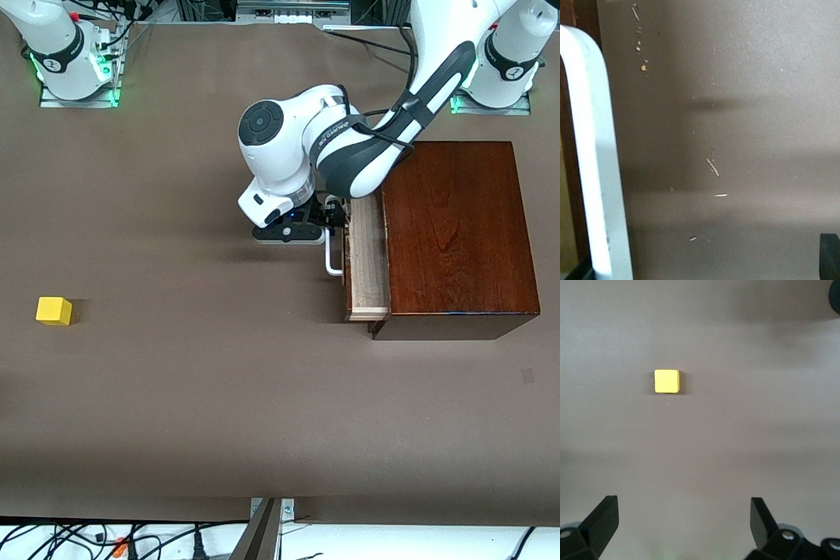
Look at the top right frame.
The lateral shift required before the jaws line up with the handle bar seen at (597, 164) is 4.0 cm left.
